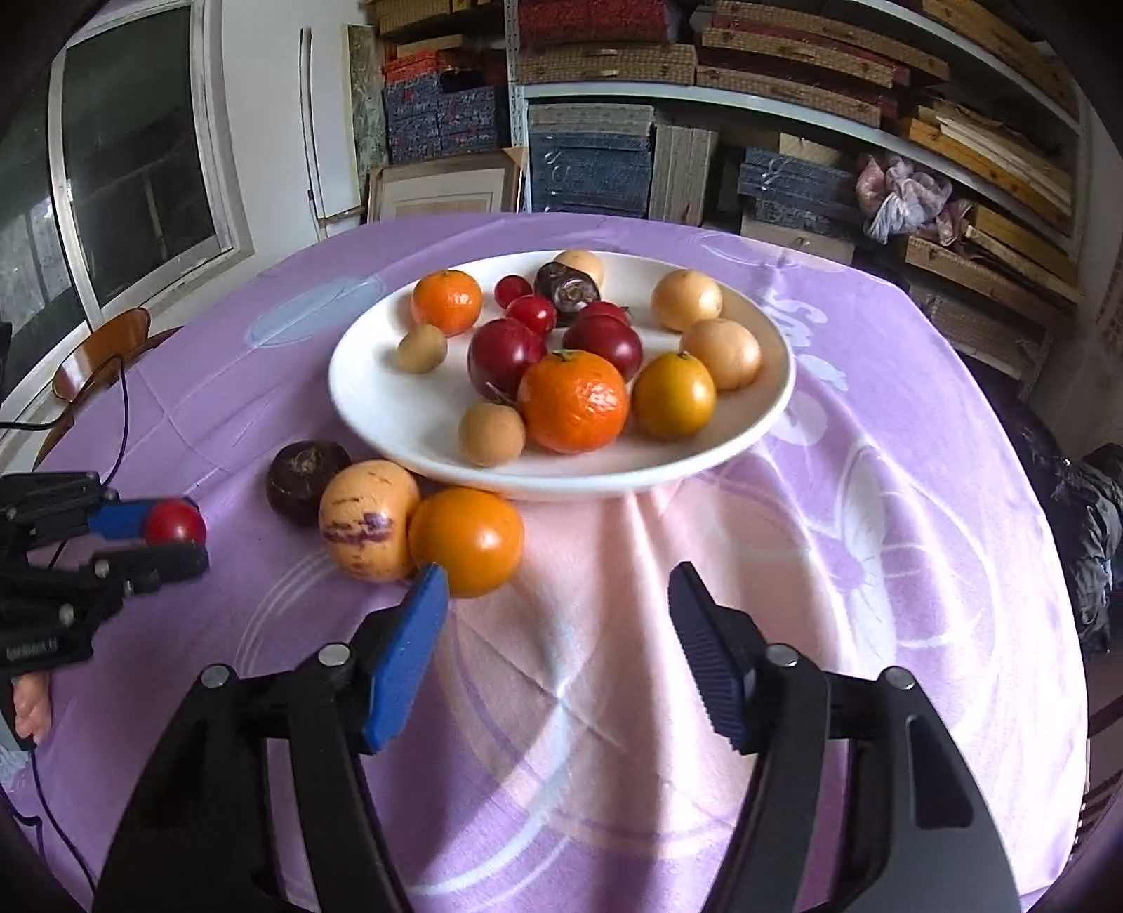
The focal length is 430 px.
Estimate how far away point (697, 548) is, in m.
0.17
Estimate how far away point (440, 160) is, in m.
1.17
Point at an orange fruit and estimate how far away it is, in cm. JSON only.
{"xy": [465, 541], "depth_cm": 13.5}
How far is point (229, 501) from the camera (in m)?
0.18
